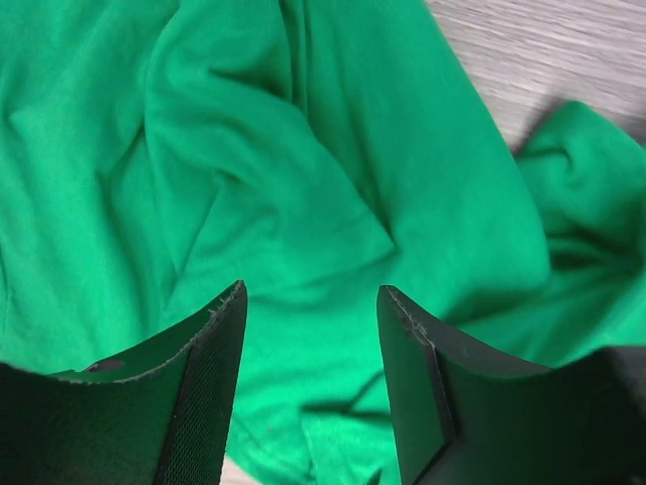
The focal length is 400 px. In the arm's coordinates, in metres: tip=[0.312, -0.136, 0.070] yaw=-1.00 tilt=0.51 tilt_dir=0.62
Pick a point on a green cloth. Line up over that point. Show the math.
Green cloth: pixel (308, 151)
Where the gripper would land: (318, 251)
Offset right in the image ≈ -0.004 m
Offset up in the image ≈ 0.048 m
Image right, in the arm's axes = (cos(yaw), sin(yaw)) = (cos(-1.00), sin(-1.00)) = (0.540, -0.841)
Image up, in the arm's axes = (-sin(yaw), cos(yaw)) = (0.841, 0.540)
Move = offset right * image right + offset up * image up = -0.004 * (0.540, -0.841) + 0.048 * (0.841, 0.540) = (0.038, 0.029) m
New position = tip + move = (0.312, -0.136) + (0.038, 0.029) = (0.350, -0.107) m
Distance to move = sqrt(0.038^2 + 0.029^2) = 0.048 m
Already lined up (within 0.02 m)? 0.048 >= 0.02, so no
